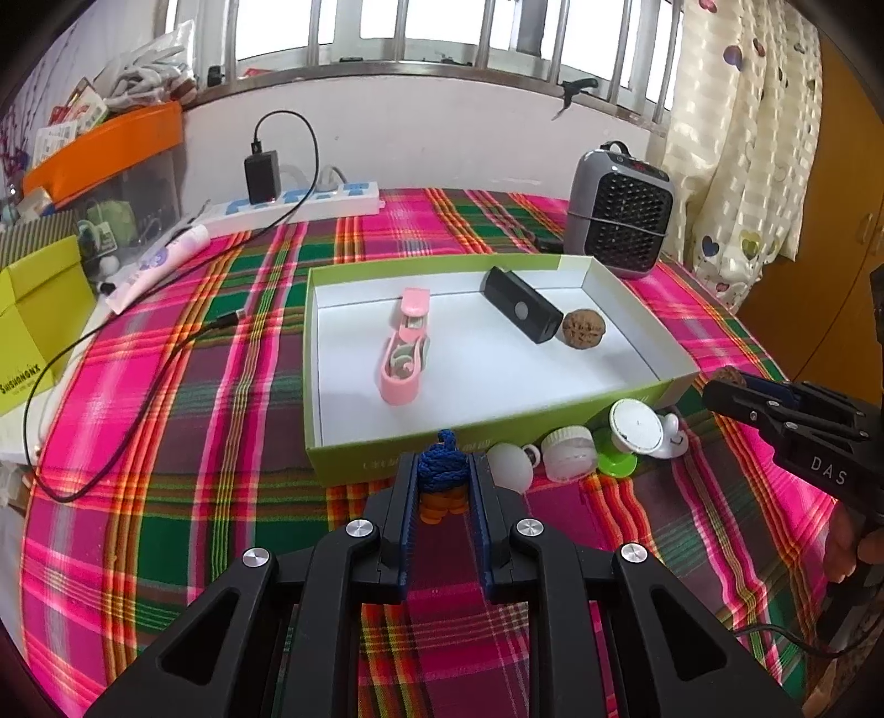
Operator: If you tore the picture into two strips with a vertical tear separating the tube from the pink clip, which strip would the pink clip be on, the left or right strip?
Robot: right
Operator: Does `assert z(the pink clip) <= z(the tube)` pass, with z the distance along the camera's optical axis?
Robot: yes
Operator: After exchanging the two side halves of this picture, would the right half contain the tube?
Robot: yes
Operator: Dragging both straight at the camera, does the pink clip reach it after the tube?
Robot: no
